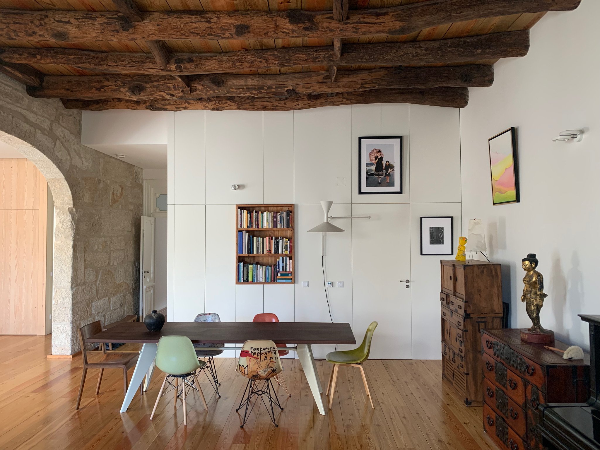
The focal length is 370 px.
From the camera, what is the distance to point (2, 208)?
6.45 metres

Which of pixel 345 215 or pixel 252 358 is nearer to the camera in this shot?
pixel 252 358

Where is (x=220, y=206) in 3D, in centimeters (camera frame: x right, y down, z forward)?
(-112, -26, 523)

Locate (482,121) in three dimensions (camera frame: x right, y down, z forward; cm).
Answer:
(217, -124, 446)

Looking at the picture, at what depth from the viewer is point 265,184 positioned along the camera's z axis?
5.21 metres

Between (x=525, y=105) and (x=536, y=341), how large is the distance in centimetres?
219

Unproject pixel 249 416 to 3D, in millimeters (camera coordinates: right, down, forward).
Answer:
(-471, 1787, 3494)

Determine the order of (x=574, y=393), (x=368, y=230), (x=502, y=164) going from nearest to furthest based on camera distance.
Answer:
(x=574, y=393) → (x=502, y=164) → (x=368, y=230)

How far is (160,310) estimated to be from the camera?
823 centimetres

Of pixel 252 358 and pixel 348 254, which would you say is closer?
pixel 252 358

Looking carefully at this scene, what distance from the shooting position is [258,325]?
4.10 m

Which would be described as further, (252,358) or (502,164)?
(502,164)

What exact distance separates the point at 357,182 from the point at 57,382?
4.40 meters

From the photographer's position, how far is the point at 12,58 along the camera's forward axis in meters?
3.84

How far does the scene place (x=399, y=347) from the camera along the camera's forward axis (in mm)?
5078

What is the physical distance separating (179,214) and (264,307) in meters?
1.76

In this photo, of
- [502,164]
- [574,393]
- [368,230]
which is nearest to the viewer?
[574,393]

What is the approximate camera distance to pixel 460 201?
200 inches

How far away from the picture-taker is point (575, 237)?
2.89m

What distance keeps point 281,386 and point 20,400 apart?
105 inches

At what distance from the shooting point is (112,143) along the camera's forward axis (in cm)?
553

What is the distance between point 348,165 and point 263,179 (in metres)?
1.19

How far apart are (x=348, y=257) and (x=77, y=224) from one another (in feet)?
12.9
